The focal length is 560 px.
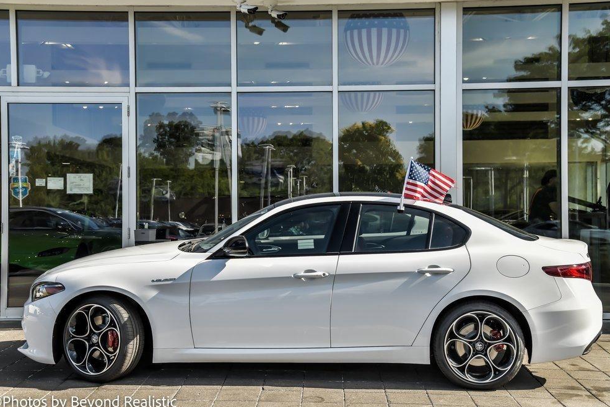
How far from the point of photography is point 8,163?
7.67m

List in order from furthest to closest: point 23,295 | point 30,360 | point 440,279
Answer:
point 23,295 > point 30,360 > point 440,279

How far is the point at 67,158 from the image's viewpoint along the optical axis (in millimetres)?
7789

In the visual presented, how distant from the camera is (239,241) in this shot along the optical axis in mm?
4752

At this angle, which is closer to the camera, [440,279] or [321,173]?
[440,279]

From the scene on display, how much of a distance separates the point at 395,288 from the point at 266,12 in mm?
4840

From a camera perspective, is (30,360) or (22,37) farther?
(22,37)

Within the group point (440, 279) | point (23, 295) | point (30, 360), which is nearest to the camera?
point (440, 279)

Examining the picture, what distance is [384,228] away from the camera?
4.87 metres

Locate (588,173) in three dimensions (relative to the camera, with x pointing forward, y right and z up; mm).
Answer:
(7620, 3826, 402)

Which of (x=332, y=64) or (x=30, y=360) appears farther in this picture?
(x=332, y=64)

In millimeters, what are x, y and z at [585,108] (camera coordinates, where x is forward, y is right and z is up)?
(7641, 3802, 1292)

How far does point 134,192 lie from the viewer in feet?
25.5

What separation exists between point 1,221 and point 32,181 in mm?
710

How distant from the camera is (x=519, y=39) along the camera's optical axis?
773 centimetres

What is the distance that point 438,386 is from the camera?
4.73 meters

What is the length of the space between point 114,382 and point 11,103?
15.5ft

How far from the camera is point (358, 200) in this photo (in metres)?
5.00

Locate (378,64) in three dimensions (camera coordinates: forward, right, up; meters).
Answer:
(7.89, 1.02, 1.94)

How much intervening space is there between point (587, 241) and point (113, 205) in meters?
6.47

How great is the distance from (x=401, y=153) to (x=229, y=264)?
385 centimetres

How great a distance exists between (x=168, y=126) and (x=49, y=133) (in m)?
1.62

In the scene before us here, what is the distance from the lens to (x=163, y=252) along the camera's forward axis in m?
5.07
